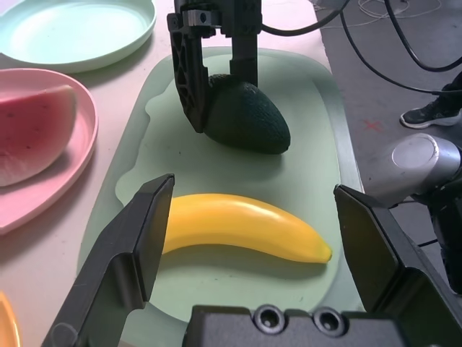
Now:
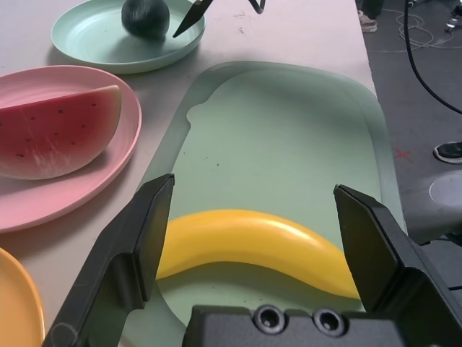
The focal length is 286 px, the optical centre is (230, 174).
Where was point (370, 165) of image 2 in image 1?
[327, 136]
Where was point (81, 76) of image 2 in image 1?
[30, 79]
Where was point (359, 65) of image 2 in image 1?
[312, 42]
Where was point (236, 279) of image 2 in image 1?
[206, 259]
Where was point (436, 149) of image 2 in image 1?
[402, 116]
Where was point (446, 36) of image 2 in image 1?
[402, 6]
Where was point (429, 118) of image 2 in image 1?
[392, 87]
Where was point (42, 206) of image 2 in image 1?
[4, 215]
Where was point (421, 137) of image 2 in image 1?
[387, 107]
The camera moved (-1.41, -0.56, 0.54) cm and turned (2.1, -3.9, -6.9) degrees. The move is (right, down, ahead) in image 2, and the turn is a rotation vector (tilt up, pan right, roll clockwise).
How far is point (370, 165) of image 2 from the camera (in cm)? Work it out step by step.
Same point in image 1: (327, 136)
Lens distortion: small
Without the rotation = (327, 136) rotated by (-2.1, 3.9, 6.9) degrees = (352, 159)
Shift in x = 352 - 370 = -18 px
Pixels from centre = 352 - 230 = 122 px
Depth = (focal length * move right - pixels from centre * move ahead) / shift = (286 * (-1.41) - 122 * 0.54) / (-18) = (-403.26 - 65.88) / (-18) = -469.14 / (-18) = 26.1 cm
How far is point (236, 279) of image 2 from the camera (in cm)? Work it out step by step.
Same point in image 1: (206, 259)
Lens distortion: small
Without the rotation = (206, 259) rotated by (-2.1, 3.9, 6.9) degrees = (215, 268)
Shift in x = 215 - 236 = -21 px
Pixels from centre = 215 - 230 = -15 px
Depth = (focal length * move right - pixels from centre * move ahead) / shift = (286 * (-1.41) - (-15) * 0.54) / (-21) = (-403.26 - (-8.1)) / (-21) = -395.16 / (-21) = 18.8 cm
